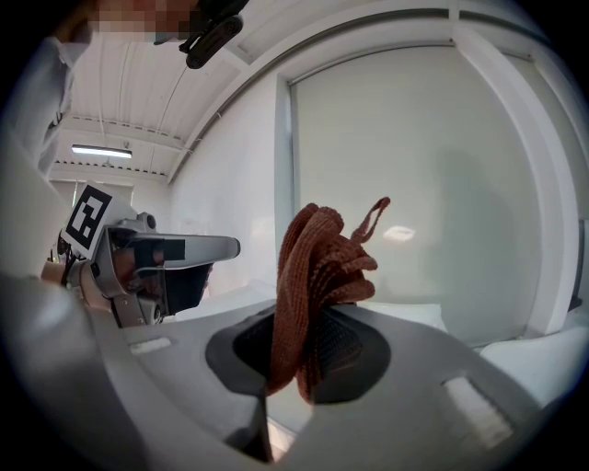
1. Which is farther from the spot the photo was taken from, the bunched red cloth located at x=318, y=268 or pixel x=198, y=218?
Pixel x=198, y=218.
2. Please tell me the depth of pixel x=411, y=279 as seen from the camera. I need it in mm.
Roughly 525 mm.
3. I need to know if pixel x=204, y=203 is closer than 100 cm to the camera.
Nope
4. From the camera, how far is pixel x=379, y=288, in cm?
60.9 cm, roughly.
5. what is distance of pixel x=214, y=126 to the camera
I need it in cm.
It's roughly 151.0 cm from the lens.
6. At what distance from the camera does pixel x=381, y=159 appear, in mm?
It's roughly 615 mm from the lens.
